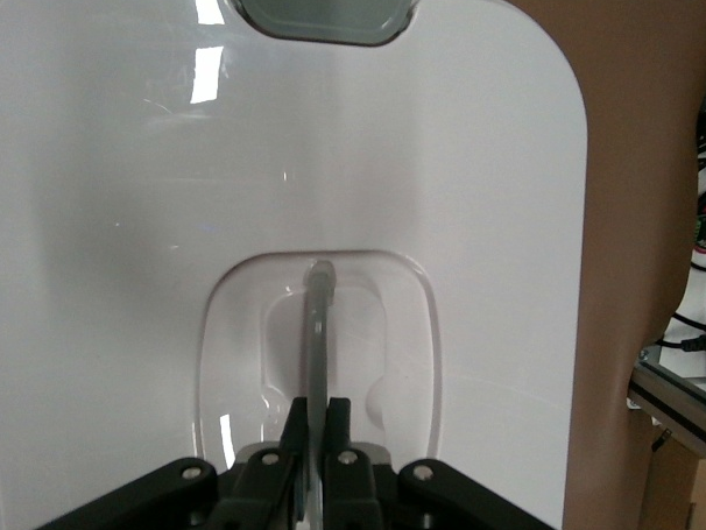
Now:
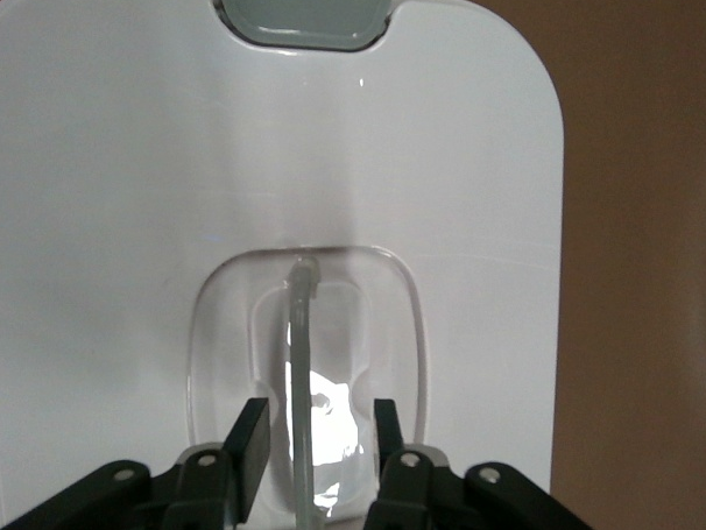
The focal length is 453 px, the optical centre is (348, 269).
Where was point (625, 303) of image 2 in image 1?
hidden
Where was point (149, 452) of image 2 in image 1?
hidden
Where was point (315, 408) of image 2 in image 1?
hidden
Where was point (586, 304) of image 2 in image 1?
hidden
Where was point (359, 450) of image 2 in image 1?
hidden
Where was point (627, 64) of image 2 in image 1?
hidden
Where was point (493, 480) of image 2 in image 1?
on the gripper
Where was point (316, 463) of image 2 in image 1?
hidden
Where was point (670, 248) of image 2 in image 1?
hidden
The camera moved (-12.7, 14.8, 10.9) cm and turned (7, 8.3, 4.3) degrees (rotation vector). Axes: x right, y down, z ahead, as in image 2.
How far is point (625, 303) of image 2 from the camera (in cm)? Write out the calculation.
In image 1: hidden, so can't triangulate
Depth by eye ≈ 40.3 cm
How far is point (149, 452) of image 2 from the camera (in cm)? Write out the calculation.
In image 1: hidden, so can't triangulate
Depth by eye ≈ 17.5 cm
